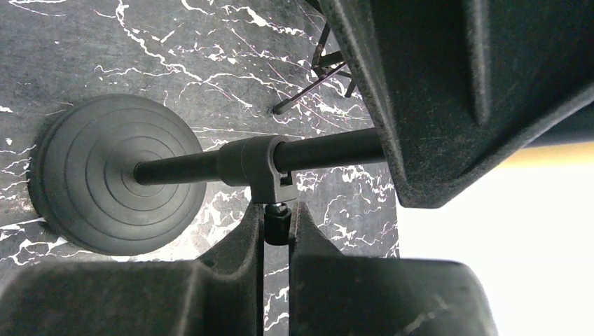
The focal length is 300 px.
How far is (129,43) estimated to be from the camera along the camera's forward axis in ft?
0.730

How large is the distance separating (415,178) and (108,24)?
0.771ft

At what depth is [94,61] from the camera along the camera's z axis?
20.4 centimetres

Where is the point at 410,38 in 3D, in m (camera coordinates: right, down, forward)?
(0.024, -0.028, 0.064)

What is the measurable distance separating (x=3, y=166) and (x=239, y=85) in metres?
0.193

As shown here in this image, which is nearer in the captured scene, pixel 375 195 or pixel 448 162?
pixel 448 162

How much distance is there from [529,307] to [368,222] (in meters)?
0.310

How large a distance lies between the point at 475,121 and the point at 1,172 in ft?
0.740

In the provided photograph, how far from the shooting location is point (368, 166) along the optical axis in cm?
51.8

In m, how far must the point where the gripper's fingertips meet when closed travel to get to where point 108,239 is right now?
0.135

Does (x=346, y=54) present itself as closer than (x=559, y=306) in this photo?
Yes

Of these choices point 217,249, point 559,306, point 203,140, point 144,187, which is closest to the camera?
point 217,249

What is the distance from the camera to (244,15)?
31.5cm

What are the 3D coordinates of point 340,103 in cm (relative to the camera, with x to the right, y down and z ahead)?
(6.4, -10.2, 45.7)

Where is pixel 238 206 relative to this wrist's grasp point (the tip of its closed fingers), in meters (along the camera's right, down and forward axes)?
(-0.049, 0.017, 0.145)

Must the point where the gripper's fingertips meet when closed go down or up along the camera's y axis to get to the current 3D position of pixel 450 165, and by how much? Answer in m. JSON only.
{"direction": "up", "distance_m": 0.019}

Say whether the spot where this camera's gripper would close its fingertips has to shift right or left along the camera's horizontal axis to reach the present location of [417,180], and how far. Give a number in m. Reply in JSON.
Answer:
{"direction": "right", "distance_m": 0.042}

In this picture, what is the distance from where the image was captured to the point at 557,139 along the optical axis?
7.2cm

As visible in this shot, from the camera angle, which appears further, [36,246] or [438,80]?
[36,246]

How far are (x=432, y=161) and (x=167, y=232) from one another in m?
0.214

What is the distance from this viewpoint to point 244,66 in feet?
1.020

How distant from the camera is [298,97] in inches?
13.53

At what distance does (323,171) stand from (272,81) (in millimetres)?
139

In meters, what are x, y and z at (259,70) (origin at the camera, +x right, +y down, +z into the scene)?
(-0.041, -0.109, 0.327)

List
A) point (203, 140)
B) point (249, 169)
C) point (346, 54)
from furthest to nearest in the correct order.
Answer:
1. point (203, 140)
2. point (249, 169)
3. point (346, 54)

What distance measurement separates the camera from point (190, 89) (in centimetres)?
26.0

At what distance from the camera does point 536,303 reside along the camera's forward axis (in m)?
0.503
